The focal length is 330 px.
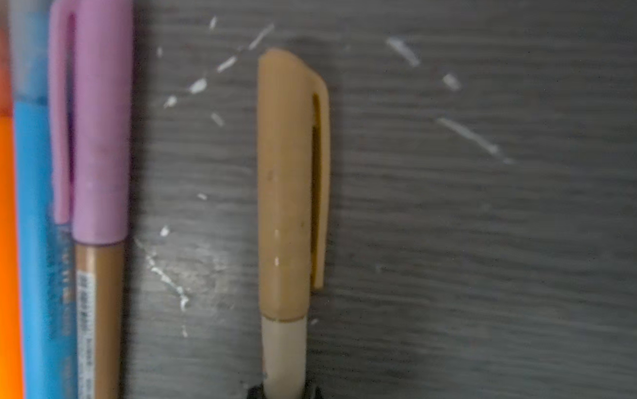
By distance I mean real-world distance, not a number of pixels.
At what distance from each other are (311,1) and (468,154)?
0.171 ft

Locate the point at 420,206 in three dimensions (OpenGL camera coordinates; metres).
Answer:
(0.026, -0.002, -0.089)

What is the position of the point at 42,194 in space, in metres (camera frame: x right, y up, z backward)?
(-0.069, 0.001, -0.075)

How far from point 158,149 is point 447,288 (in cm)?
8.6

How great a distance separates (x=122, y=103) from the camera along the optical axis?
3.00 inches

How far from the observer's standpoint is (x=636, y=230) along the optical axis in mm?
89

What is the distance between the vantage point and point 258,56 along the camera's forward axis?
8.3 centimetres

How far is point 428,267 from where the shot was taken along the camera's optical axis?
0.299 feet

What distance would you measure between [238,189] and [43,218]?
0.163ft

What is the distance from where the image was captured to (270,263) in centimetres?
7.9

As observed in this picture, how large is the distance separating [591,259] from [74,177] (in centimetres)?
13.2

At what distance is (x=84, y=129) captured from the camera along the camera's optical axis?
0.07m

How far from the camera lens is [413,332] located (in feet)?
0.31

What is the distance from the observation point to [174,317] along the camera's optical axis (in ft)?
0.31

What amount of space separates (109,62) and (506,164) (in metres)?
0.10

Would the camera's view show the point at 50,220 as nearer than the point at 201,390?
Yes

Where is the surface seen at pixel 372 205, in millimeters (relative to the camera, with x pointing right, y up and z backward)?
(14, -2, -89)

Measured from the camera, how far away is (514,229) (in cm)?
8.9

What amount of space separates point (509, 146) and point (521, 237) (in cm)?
2.2
